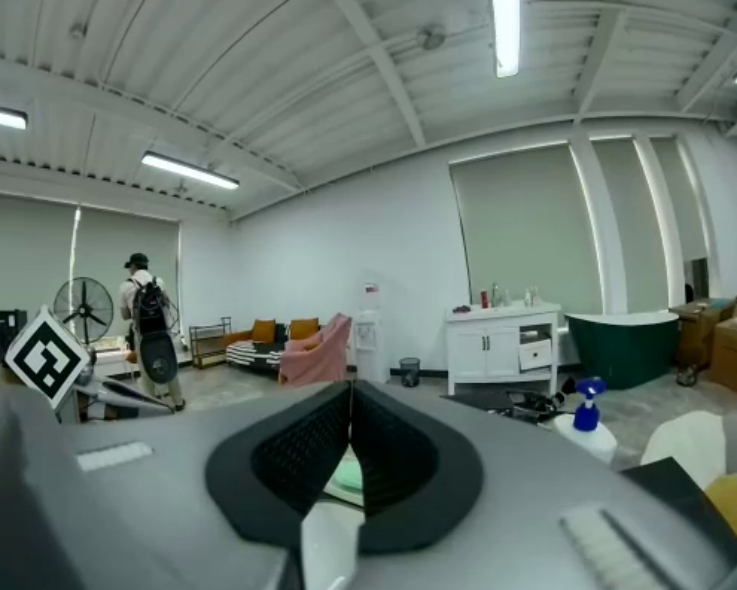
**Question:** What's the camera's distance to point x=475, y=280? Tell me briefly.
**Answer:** Around 2.29 m.

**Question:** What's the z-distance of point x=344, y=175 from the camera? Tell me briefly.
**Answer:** That's 2.58 m.

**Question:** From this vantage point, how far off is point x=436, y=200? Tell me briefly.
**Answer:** The camera is 2.35 m from point x=436, y=200.

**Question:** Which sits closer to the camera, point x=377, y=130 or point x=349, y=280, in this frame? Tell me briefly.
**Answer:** The closer one is point x=377, y=130.

